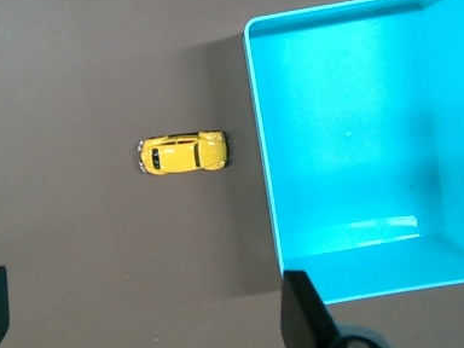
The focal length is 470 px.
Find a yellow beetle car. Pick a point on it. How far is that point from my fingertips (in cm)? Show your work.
Where the fingertips would meet: pixel (149, 279), depth ≈ 16.4 cm
Yellow beetle car: pixel (184, 152), depth ≈ 55.7 cm
Ahead = object depth - fingertip depth = 55.7 - 16.4 = 39.3 cm
Right of the fingertips ≈ 1.5 cm
Down from the fingertips ≈ -0.8 cm
Distance = √(ahead² + right² + down²) = √(39.3² + 1.5² + (-0.8)²) = 39.3 cm
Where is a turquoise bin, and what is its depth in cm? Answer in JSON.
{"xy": [372, 104], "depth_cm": 57.4}
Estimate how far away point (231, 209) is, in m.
0.60
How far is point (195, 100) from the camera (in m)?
0.58
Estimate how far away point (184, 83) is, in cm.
57.8
